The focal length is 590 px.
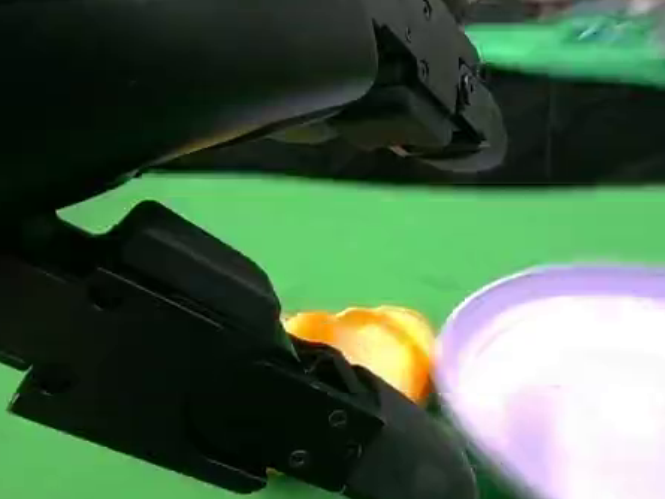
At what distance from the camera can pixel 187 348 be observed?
0.09 meters

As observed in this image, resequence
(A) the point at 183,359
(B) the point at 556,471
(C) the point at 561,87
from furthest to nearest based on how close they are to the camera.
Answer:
1. (C) the point at 561,87
2. (B) the point at 556,471
3. (A) the point at 183,359

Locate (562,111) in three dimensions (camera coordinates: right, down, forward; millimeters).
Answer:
(338, -204, 837)

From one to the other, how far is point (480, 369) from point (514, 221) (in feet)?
0.77

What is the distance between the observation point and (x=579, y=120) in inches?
33.03

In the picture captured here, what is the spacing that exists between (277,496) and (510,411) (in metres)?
0.10

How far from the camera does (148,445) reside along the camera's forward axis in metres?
0.09

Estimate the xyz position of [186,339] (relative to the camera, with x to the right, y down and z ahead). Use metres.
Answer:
(-0.020, 0.013, 0.085)

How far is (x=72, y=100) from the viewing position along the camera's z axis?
61 millimetres

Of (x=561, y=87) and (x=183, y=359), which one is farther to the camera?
(x=561, y=87)

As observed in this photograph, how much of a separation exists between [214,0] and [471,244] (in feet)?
1.26

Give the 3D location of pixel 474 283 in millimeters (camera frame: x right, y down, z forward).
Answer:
(91, 22, 372)

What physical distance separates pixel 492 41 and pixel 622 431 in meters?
0.79

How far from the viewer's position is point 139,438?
8.6 centimetres

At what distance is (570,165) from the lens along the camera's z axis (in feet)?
2.82

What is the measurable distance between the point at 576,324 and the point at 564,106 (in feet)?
2.07

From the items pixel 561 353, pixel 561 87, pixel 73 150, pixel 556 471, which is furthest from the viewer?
pixel 561 87

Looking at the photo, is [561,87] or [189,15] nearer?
[189,15]

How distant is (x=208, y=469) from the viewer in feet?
0.30

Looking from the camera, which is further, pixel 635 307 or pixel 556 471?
pixel 635 307

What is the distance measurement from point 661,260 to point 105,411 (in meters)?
0.40

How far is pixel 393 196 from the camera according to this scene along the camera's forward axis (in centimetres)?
54.3

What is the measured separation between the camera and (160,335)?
83 millimetres
